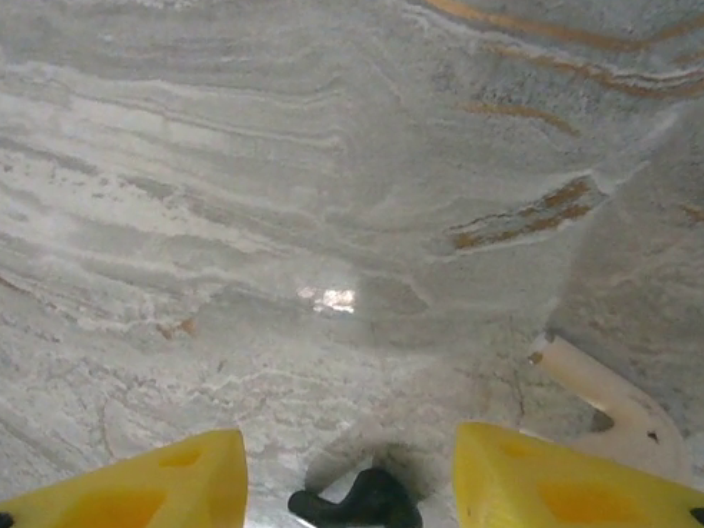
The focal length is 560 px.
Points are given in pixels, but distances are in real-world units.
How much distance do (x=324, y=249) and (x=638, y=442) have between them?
0.061 m

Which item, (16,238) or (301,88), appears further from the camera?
(16,238)

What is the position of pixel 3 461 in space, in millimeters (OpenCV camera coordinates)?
(-116, 66, 185)

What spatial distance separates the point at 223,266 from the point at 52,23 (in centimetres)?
6.0

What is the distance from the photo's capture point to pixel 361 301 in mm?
106

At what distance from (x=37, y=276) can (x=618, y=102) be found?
0.448 ft

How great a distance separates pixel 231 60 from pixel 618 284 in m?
0.075

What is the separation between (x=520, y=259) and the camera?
9.1 cm

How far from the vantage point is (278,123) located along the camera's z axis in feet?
0.324

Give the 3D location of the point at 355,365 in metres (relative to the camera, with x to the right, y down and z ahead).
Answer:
(0.001, 0.020, 0.113)

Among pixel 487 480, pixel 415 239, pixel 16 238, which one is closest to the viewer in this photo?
pixel 487 480

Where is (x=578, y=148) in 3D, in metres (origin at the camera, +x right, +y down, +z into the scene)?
(0.033, -0.017, 0.081)

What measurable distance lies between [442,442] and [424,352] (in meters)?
0.020

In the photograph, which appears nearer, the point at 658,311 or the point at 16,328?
the point at 658,311

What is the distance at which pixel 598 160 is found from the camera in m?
0.081

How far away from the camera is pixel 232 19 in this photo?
94 mm

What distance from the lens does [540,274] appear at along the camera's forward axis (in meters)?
0.091

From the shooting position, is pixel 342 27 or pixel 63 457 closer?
pixel 342 27

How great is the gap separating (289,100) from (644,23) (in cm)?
5.5

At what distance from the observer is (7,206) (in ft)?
0.447

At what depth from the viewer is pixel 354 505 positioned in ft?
0.383

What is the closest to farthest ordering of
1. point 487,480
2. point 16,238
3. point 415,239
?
point 487,480, point 415,239, point 16,238

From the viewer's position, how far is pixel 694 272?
0.268ft
